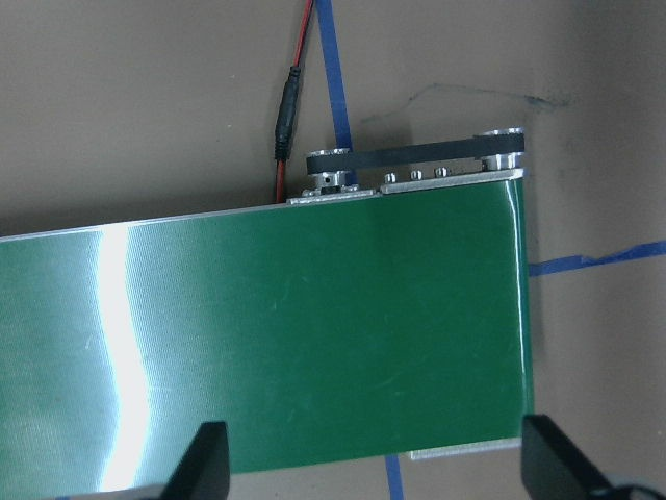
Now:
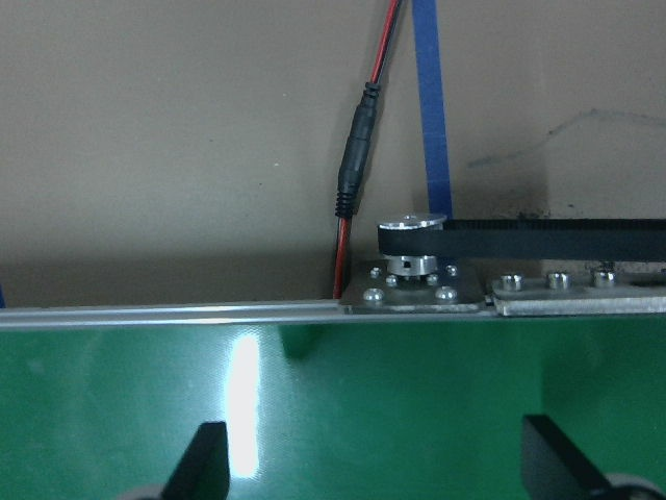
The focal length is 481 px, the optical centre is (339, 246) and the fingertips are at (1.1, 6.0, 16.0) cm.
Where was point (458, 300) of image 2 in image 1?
[360, 189]
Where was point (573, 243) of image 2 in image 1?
[423, 151]
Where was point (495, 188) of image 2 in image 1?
[379, 135]
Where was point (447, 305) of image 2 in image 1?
[354, 192]
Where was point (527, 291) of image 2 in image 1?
[398, 181]
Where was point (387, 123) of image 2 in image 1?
[306, 95]
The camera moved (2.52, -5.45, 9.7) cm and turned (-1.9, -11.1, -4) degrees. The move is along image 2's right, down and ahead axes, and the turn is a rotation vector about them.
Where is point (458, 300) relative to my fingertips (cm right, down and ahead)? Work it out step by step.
Match in image 1: (360, 189)
Lens distortion: small
With the camera's turn undone = (360, 189) rotated by (1.9, 11.1, 4) degrees = (460, 176)
Shift in y = 176 - 300 = -124 px
Pixels from centre = 176 - 246 = -70 px
Depth = (focal length × move down - pixels from centre × move ahead) / shift = (481 × (-5.45) - (-70) × 9.7) / (-124) = (-2621.45 - (-679)) / (-124) = -1942.45 / (-124) = 15.7 cm
Right of the camera = (x - centre x) × depth / focal length = (458 - 339) × 15.7 / 481 = 3.9 cm
Down from the camera = (y - centre y) × depth / focal length = (300 - 246) × 15.7 / 481 = 1.8 cm
Offset = (right, down, depth) - fingertips = (3.9, 1.8, 15.7) - (1.1, 6.0, 16.0) = (2.8, -4.2, -0.3) cm
Is that point where the fingertips would close? no
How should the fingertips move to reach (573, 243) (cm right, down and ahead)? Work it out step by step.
Match in image 1: (423, 151)
Lens distortion: small
With the camera's turn undone = (423, 151) rotated by (1.9, 11.1, 4) degrees = (532, 138)
Shift in y = 138 - 243 = -105 px
Pixels from centre = 138 - 246 = -108 px
Depth = (focal length × move down - pixels from centre × move ahead) / shift = (481 × (-5.45) - (-108) × 9.7) / (-105) = (-2621.45 - (-1047.6)) / (-105) = -1573.85 / (-105) = 15.0 cm
Right of the camera = (x - centre x) × depth / focal length = (573 - 339) × 15.0 / 481 = 7.3 cm
Down from the camera = (y - centre y) × depth / focal length = (243 - 246) × 15.0 / 481 = -0.1 cm
Offset = (right, down, depth) - fingertips = (7.3, -0.1, 15.0) - (1.1, 6.0, 16.0) = (6.2, -6.1, -1.0) cm
Is that point where the fingertips would close? no
